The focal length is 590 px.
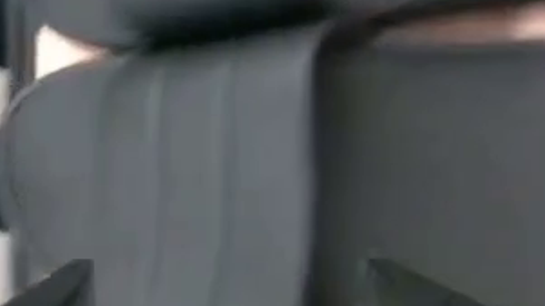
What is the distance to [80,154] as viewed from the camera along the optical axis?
0.615 feet

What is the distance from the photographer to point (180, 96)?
162 mm

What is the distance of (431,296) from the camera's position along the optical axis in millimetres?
90

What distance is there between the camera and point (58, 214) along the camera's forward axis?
191mm

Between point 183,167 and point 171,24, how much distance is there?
0.048 metres

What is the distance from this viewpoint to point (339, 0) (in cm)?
16.5

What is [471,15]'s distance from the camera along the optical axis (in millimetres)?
173

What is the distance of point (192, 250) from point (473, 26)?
0.098 metres

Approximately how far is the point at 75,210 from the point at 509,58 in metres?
0.134

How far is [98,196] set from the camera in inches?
7.06

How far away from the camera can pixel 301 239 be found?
0.140 metres

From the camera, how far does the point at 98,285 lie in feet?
0.577

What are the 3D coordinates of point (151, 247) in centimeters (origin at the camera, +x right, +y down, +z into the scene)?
(-3.5, 2.7, 16.3)

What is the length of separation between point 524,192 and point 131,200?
10.5 centimetres

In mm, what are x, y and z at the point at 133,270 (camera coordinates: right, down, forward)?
(-41, 35, 167)

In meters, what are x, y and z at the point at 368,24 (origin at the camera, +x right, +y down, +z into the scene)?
(0.025, -0.035, 0.171)

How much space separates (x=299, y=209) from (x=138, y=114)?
6.0 centimetres
